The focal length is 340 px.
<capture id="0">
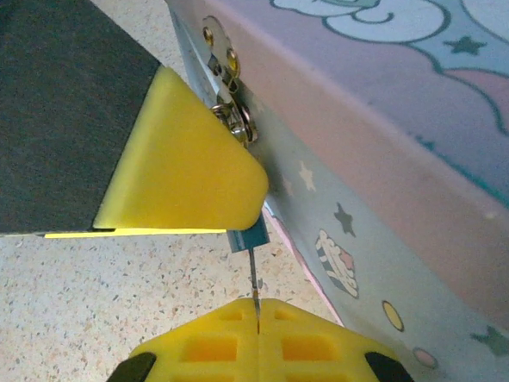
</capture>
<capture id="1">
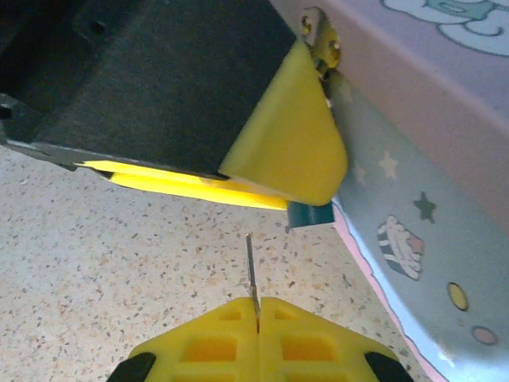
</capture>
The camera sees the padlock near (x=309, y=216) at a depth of 95 millimetres.
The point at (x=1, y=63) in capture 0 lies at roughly 59 millimetres from the camera.
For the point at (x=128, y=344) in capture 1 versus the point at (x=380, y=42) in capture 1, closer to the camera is the point at (x=380, y=42) in capture 1.
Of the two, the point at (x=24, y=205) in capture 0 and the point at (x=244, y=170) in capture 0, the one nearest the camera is the point at (x=24, y=205) in capture 0.
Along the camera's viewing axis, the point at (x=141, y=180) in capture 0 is 66 millimetres out.
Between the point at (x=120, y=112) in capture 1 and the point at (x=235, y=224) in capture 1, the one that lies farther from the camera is the point at (x=235, y=224) in capture 1.
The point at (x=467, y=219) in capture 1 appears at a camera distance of 62 millimetres.
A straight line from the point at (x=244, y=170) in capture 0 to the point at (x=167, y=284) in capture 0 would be 136 millimetres long.
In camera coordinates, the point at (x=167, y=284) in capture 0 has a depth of 194 millimetres.
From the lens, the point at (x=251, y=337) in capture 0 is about 70 millimetres away.
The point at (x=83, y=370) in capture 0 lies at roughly 192 millimetres from the camera.
